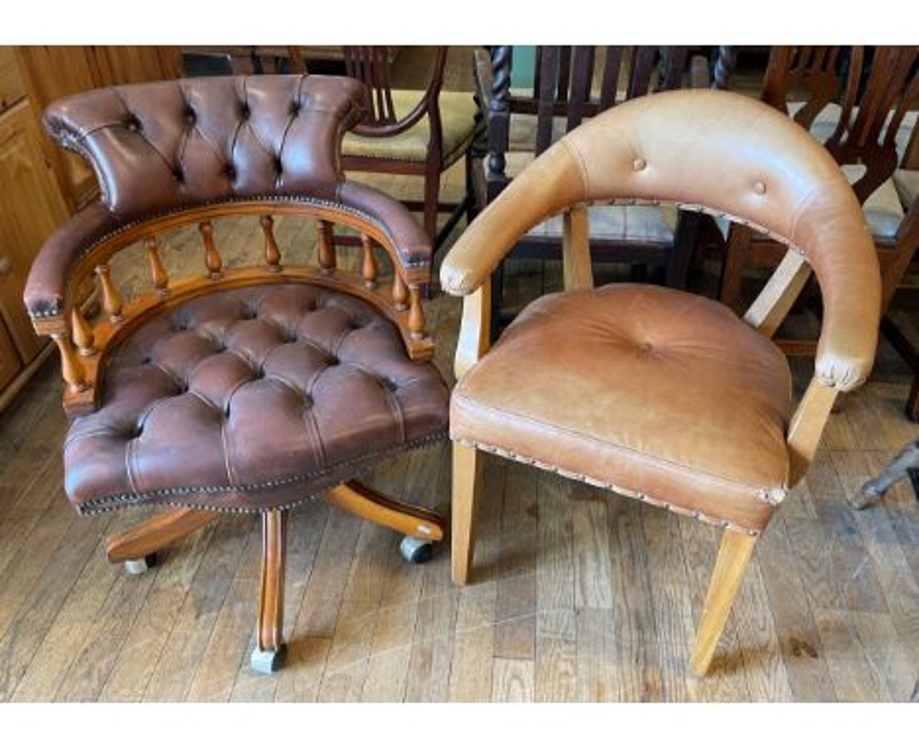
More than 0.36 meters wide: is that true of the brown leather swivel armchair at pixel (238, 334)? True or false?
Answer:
true
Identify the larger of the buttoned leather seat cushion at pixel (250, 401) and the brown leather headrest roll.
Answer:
The buttoned leather seat cushion comes out bigger.
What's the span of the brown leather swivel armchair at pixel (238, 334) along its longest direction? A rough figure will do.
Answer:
0.9 meters.
